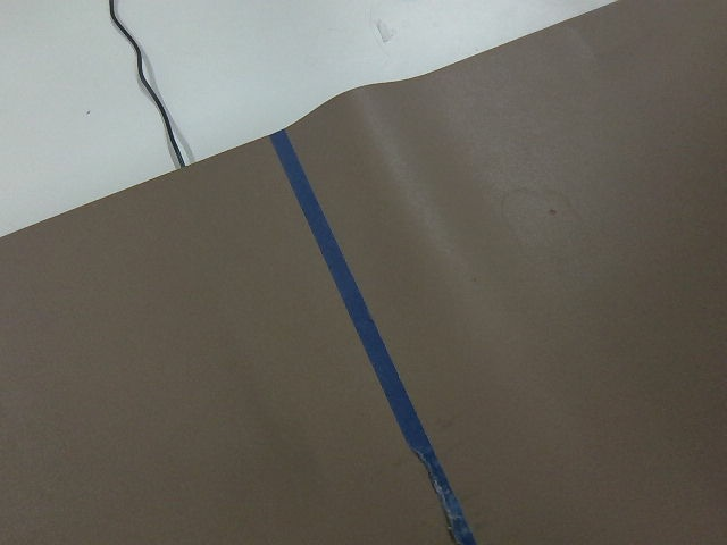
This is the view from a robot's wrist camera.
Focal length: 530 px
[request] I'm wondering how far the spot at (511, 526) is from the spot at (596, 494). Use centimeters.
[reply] 4.2 cm
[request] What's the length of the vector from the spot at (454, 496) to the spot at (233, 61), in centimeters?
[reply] 40.7 cm
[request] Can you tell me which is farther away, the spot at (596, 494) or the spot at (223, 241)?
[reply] the spot at (223, 241)
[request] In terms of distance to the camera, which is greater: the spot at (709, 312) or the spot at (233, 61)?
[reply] the spot at (233, 61)
